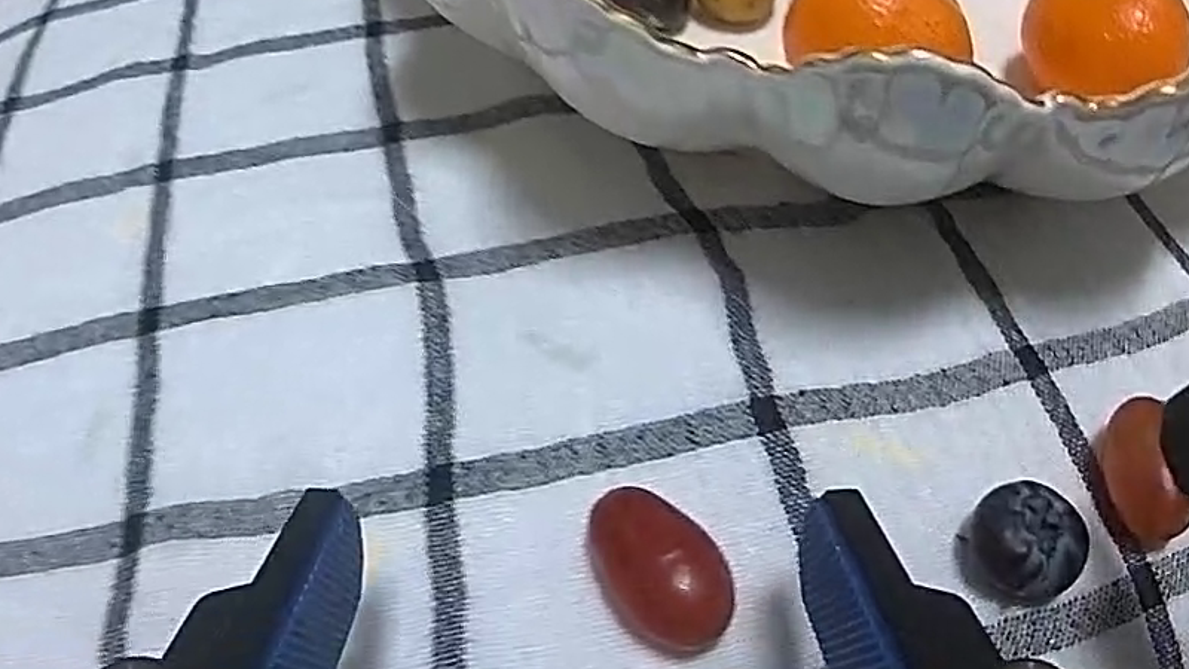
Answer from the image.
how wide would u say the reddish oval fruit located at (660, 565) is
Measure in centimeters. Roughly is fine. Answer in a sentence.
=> The reddish oval fruit located at (660, 565) is roughly 2 centimeters across.
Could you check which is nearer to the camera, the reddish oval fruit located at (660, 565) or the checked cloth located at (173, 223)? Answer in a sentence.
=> Between the checked cloth located at (173, 223) and the reddish oval fruit located at (660, 565), the nearer to the camera turns out to be the reddish oval fruit.
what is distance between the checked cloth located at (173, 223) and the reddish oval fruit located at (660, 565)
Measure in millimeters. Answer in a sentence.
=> Measured in 3D, the distance from the checked cloth located at (173, 223) to the reddish oval fruit located at (660, 565) is 145 millimeters.
